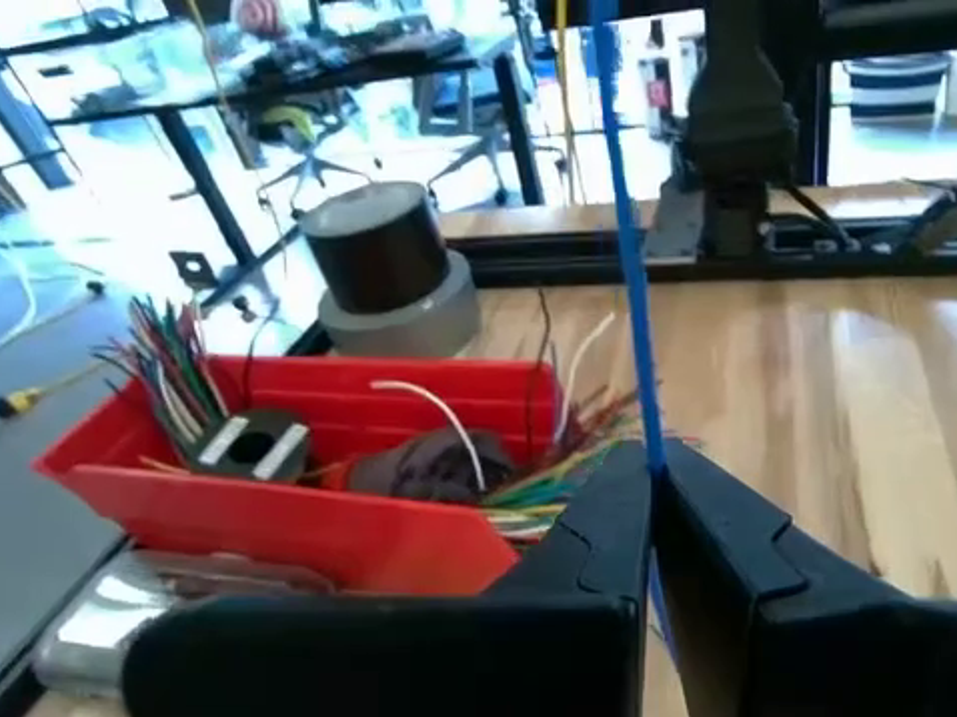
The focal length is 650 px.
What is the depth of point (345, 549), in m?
0.323
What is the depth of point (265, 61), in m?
1.968
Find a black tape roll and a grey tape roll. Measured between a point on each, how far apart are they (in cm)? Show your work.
Black tape roll: pixel (373, 233), depth ≈ 48.0 cm
Grey tape roll: pixel (431, 327), depth ≈ 51.9 cm
Offset in the image plane ≈ 7.6 cm
Depth offset = 51.9 − 48.0 = 3.9 cm
Straight-line distance = √(offset in the image plane² + depth offset²) = √(7.6² + 3.9²) = 8.5 cm
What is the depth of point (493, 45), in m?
1.765
